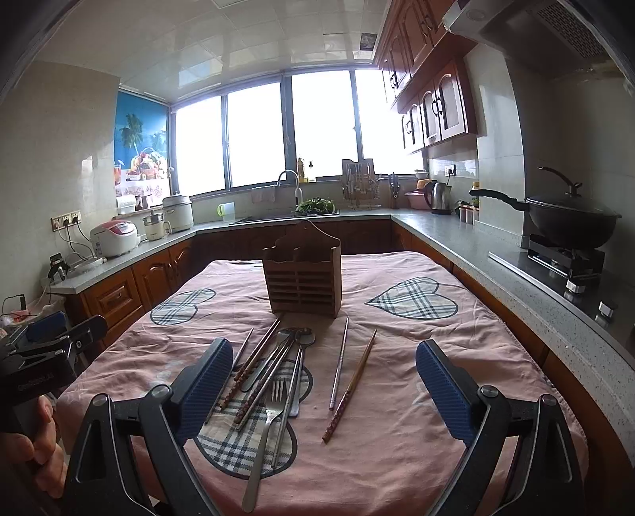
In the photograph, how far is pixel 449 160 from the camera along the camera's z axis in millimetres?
1591

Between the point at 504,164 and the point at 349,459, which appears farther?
the point at 504,164

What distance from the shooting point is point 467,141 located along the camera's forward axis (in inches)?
40.46

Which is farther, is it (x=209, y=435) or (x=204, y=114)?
(x=204, y=114)

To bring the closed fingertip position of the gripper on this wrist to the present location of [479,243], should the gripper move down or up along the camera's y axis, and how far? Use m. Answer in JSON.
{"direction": "up", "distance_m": 0.139}

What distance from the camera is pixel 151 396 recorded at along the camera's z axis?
0.198ft

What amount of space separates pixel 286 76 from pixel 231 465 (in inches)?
107.36

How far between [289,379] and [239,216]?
208.7cm

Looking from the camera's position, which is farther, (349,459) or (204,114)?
(204,114)

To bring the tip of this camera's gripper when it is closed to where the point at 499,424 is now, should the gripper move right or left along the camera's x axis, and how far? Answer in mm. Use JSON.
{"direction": "right", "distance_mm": 51}

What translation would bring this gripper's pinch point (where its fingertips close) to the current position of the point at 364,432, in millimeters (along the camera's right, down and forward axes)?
(45, 141, 98)

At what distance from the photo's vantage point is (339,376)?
0.32 meters

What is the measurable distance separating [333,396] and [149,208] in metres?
2.26

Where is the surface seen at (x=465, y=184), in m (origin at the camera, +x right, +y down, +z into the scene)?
(0.979, -0.603, 1.397)

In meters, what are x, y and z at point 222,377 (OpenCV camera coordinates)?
(-0.044, 0.046, 0.093)

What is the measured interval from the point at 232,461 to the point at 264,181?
2381mm

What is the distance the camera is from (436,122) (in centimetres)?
112.3

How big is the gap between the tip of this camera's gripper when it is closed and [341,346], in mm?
269

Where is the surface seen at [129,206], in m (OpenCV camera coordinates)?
(-1.567, -0.532, 1.474)

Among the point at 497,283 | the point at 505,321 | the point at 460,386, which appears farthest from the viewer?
the point at 497,283

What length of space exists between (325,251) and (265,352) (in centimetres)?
23.4

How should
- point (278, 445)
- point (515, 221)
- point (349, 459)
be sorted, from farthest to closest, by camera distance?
1. point (515, 221)
2. point (278, 445)
3. point (349, 459)

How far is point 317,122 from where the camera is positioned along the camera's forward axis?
204.1 centimetres

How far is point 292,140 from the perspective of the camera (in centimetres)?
209.4

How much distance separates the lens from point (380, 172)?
212.7cm

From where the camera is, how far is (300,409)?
268 millimetres

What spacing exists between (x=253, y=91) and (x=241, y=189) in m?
1.08
